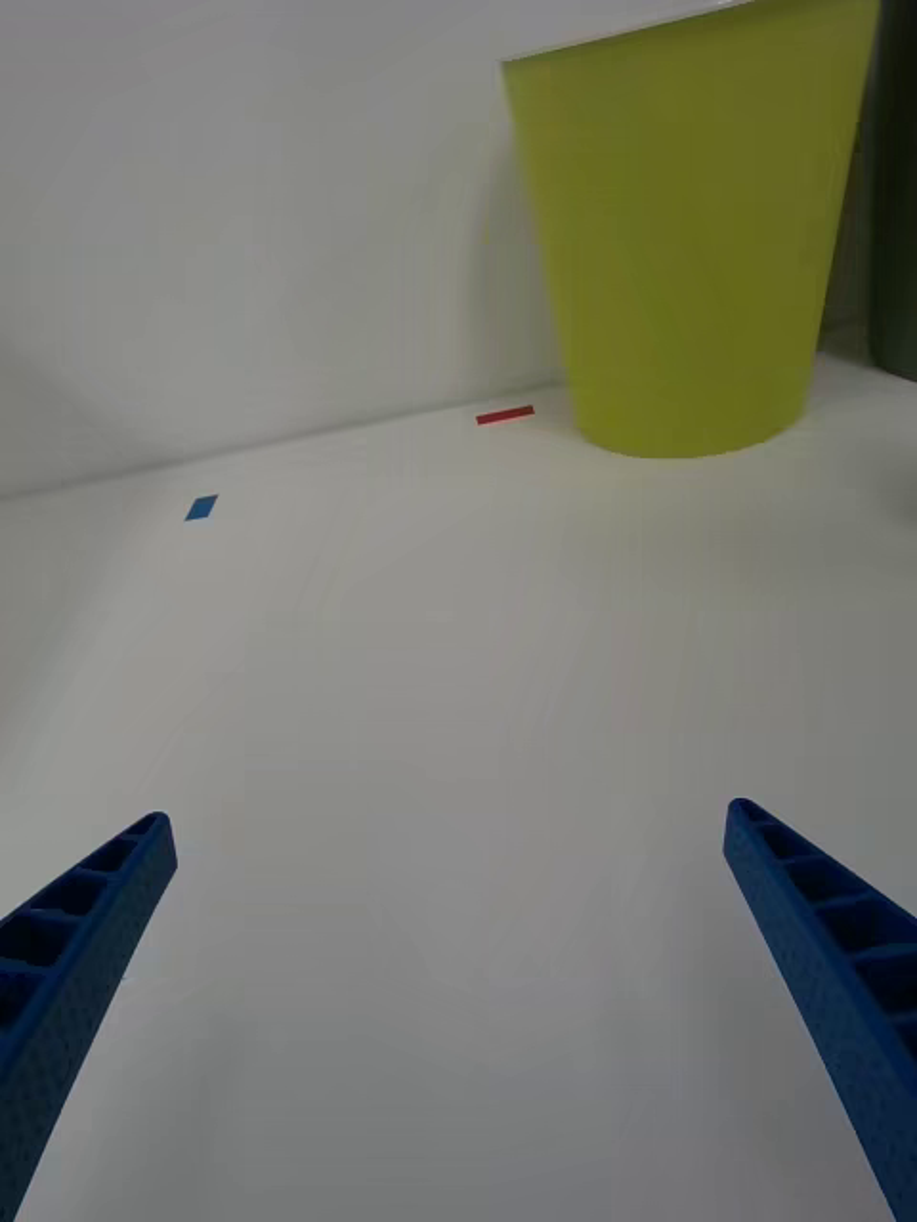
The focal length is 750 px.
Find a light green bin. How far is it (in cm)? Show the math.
Location: (684, 230)
Edges: (685, 15), (764, 439)
Span in pixels = √((764 - 685)² + (439 - 15)²) = 431 px
Real span ≈ 23.3 cm
Depth = focal length × real span / span in pixels = 750 × 23.3 / 431 = 40.5 cm
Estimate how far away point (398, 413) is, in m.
0.64
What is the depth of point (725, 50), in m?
0.34
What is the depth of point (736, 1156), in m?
0.18
